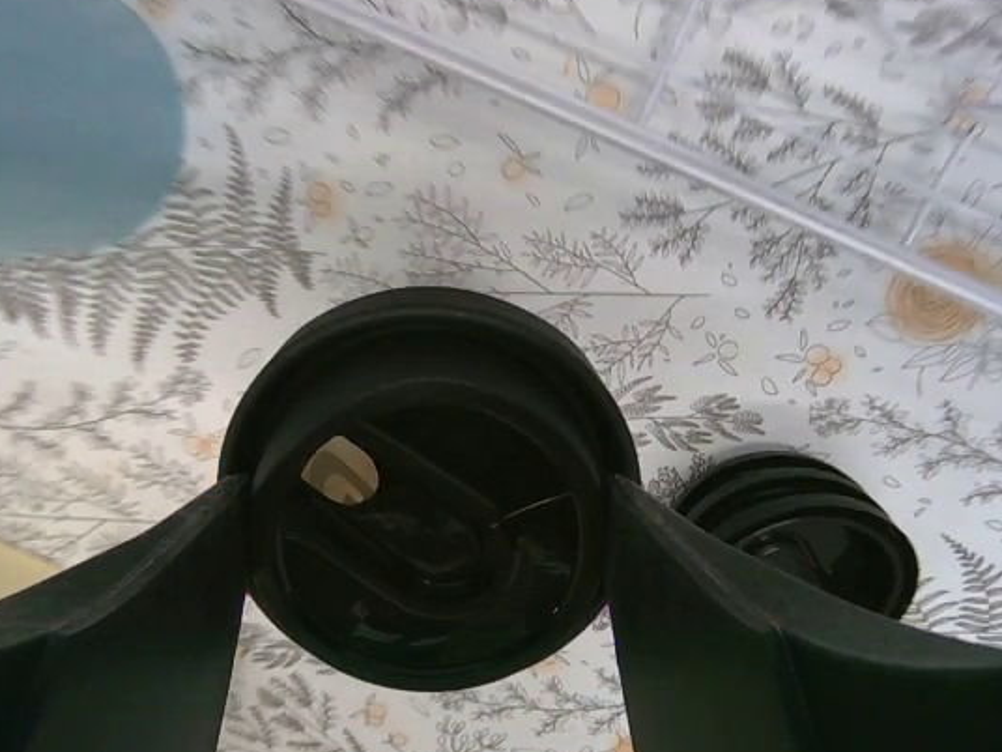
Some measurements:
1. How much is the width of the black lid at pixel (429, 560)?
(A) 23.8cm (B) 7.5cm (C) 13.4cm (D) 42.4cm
B
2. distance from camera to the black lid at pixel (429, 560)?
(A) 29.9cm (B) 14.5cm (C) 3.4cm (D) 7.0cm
B
